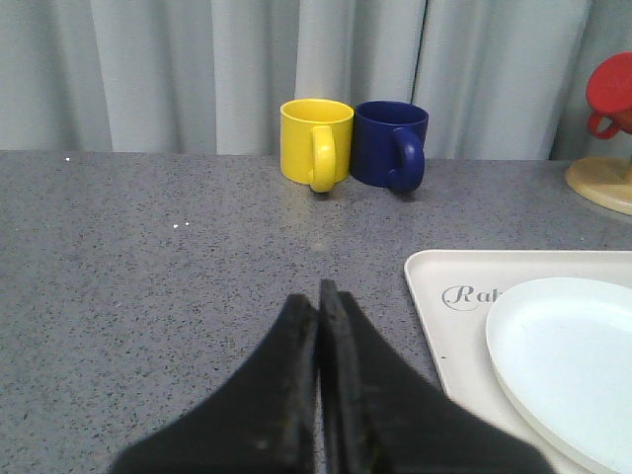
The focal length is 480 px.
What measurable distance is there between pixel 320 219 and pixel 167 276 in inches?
6.75

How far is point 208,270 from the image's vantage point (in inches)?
17.05

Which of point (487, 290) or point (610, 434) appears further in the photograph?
point (487, 290)

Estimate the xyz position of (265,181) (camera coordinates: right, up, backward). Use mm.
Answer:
(-64, 42, -594)

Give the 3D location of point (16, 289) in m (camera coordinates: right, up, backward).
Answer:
(-0.247, -0.061, -0.401)

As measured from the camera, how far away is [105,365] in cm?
33.6

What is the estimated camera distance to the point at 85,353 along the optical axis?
34.5 cm

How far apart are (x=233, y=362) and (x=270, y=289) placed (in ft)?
0.278

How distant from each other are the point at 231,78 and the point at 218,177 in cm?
12.6

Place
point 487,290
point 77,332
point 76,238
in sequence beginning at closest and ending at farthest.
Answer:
1. point 77,332
2. point 487,290
3. point 76,238

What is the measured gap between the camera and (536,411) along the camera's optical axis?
0.316m

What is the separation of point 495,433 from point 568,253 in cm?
45.4

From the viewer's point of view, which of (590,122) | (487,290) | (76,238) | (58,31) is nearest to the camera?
(487,290)

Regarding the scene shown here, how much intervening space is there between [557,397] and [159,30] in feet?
1.840

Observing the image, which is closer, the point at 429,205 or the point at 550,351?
the point at 550,351

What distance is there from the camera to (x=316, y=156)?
528 mm

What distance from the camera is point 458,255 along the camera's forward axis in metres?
0.455

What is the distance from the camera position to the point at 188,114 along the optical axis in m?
0.662

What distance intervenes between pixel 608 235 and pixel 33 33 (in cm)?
69.8

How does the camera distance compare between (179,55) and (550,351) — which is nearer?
(550,351)

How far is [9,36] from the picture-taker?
580 millimetres

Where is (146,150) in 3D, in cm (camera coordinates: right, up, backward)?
(-22.9, 8.7, -65.5)

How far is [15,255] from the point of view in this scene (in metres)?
0.443
